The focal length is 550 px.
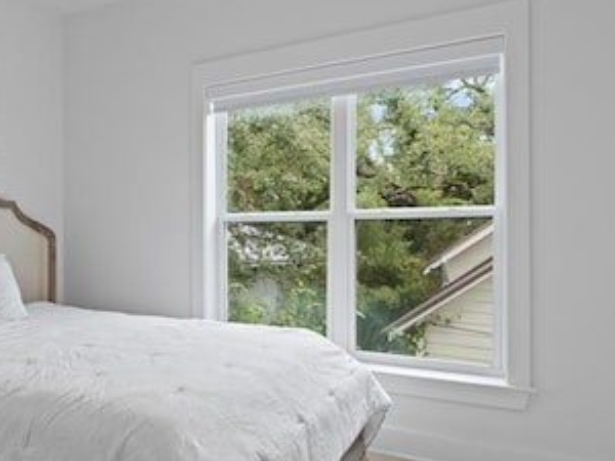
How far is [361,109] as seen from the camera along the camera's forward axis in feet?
10.1

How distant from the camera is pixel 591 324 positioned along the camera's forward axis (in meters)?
2.59

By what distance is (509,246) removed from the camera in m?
2.71

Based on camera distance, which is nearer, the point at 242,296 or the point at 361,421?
the point at 361,421

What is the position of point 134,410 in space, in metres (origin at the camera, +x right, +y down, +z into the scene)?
(-0.43, 0.45, 1.29)

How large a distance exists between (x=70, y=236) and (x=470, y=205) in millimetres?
2477

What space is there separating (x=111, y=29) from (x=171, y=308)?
1.86m

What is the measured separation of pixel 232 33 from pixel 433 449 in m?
2.41

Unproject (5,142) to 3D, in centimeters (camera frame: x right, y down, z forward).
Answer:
(-189, -56, 314)

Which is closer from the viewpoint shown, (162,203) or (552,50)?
(552,50)

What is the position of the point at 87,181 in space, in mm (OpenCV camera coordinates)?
(-1496, -335, 3503)

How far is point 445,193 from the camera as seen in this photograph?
2.91 m

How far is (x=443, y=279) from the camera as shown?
9.56 feet

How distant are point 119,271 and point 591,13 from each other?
272 centimetres

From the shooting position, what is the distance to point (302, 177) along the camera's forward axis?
10.4 ft

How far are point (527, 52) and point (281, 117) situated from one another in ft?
3.98

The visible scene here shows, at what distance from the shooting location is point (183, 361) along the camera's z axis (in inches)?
70.7

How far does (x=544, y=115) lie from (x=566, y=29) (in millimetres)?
359

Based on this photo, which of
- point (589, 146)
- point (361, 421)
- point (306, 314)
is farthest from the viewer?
point (306, 314)

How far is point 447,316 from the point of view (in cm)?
291

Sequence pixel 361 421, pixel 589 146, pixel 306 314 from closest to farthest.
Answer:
pixel 361 421
pixel 589 146
pixel 306 314

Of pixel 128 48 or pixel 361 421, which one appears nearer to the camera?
pixel 361 421

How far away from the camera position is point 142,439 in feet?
3.97
